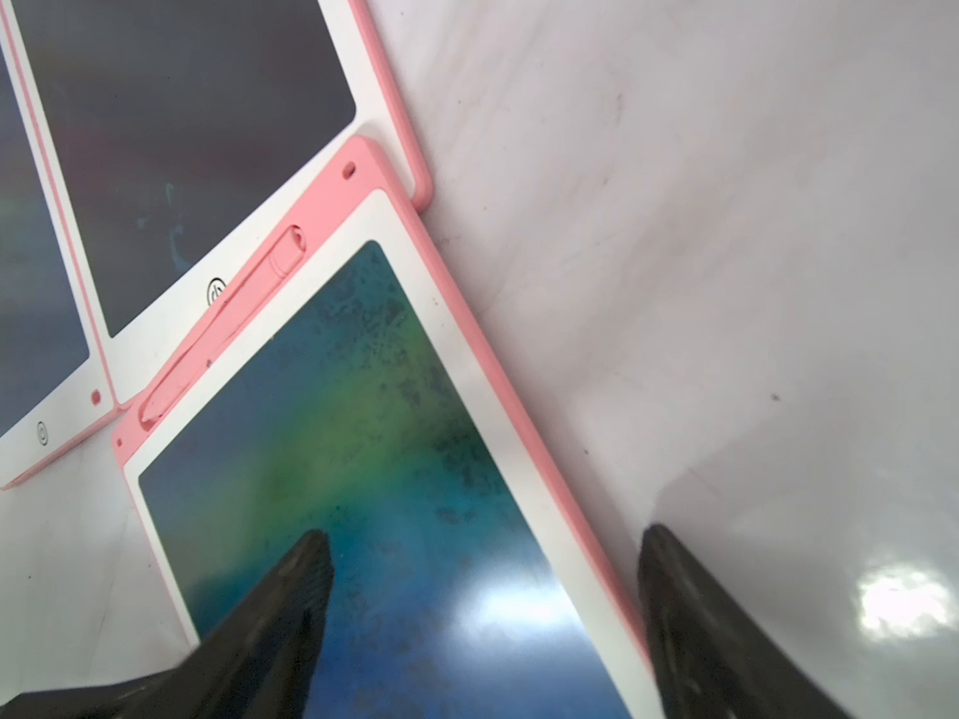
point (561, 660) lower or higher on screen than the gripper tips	Lower
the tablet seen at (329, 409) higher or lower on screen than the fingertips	Higher
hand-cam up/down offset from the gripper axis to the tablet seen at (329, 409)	Up by 0.008 m
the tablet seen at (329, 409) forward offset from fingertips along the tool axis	0.040 m
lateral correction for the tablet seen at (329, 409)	Left by 0.047 m
